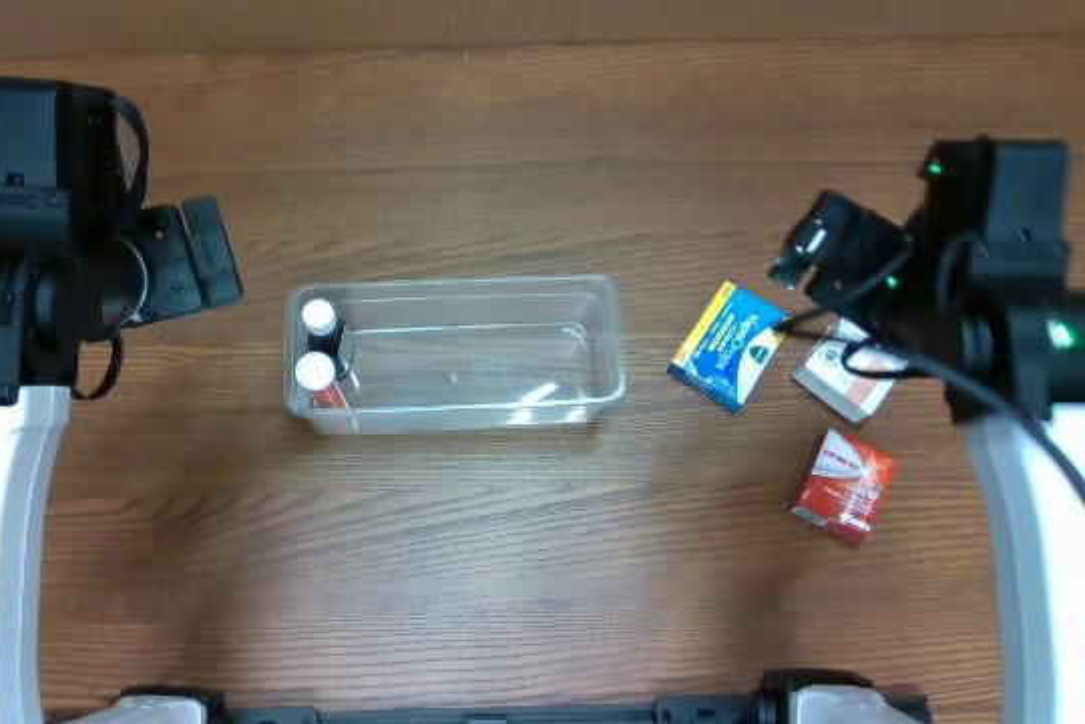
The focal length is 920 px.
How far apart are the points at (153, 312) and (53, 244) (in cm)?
16.7
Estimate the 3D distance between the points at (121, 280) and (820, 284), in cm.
43.1
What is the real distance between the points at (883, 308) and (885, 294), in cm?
0.9
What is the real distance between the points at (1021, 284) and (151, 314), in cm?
46.6
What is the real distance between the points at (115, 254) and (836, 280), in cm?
44.4
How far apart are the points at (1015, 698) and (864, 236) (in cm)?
28.9
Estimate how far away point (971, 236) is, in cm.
47.8
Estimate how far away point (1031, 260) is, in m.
0.466
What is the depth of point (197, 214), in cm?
57.3
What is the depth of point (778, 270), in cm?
62.3
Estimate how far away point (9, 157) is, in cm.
41.8
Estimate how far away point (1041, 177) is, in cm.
45.6
